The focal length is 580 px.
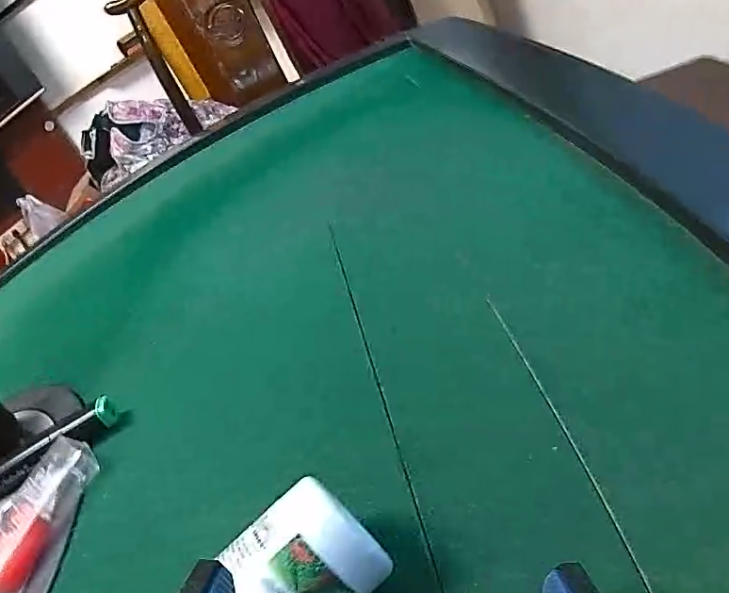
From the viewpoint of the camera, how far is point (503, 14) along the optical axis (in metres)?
1.786

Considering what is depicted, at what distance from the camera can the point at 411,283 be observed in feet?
0.822

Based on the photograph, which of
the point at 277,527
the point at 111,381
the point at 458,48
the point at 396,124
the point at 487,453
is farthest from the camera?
the point at 458,48

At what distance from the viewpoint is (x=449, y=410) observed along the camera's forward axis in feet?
0.617

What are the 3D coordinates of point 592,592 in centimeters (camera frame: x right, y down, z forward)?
(4.3, 5.3, 9.1)

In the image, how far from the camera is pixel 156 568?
0.613 ft

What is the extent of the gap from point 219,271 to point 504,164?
6.76 inches

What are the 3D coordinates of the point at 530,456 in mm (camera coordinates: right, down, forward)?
(49, 46, 162)

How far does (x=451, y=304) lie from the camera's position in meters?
0.229

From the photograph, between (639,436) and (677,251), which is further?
(677,251)

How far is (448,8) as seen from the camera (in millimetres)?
1723

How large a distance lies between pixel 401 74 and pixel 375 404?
0.370 meters

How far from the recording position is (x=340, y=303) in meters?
0.260

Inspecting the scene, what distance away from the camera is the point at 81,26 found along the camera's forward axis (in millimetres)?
1803

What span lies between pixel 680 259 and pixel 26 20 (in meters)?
2.304

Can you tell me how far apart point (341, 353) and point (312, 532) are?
109 millimetres

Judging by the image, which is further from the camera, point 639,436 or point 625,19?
point 625,19

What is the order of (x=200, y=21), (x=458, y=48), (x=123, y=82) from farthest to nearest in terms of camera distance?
(x=123, y=82) > (x=200, y=21) > (x=458, y=48)

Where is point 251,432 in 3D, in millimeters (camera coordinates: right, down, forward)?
(-44, 52, 220)

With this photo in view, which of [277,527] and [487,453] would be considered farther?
[487,453]

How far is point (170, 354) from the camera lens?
0.292 meters

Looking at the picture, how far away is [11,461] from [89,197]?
1.881 m

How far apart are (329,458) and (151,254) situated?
0.279 m
